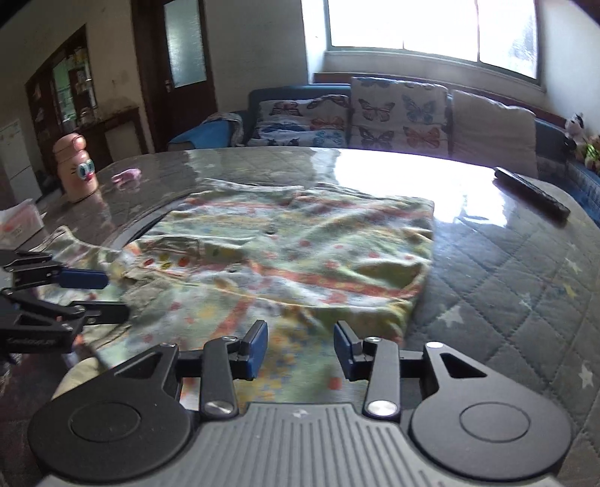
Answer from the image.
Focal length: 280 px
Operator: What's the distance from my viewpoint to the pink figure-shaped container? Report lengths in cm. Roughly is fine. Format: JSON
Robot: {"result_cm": 43}
